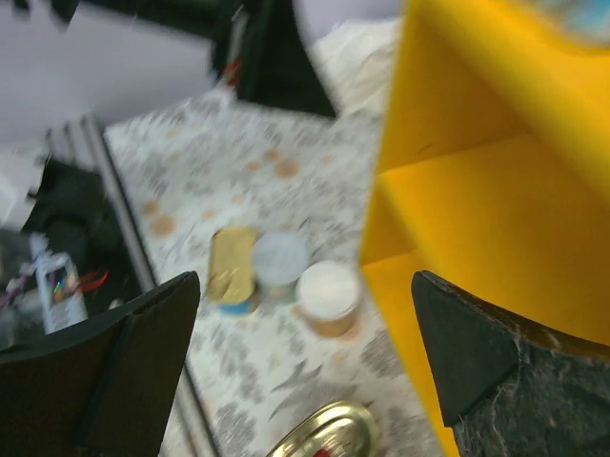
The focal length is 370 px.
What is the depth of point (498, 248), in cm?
28.2
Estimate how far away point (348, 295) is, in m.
0.388
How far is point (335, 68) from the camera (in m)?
0.627
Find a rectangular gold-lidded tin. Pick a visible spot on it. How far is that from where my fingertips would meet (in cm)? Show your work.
Where the fingertips would meet: pixel (306, 279), depth ≈ 14.9 cm
Rectangular gold-lidded tin: pixel (230, 289), depth ≈ 42.3 cm
Ahead = object depth - fingertip depth = 42.3 - 14.9 = 27.4 cm
Right of the fingertips ≈ -8.8 cm
Down from the fingertips ≈ 4.6 cm
Distance = sqrt(ahead^2 + right^2 + down^2) = sqrt(27.4^2 + (-8.8)^2 + 4.6^2) = 29.1 cm
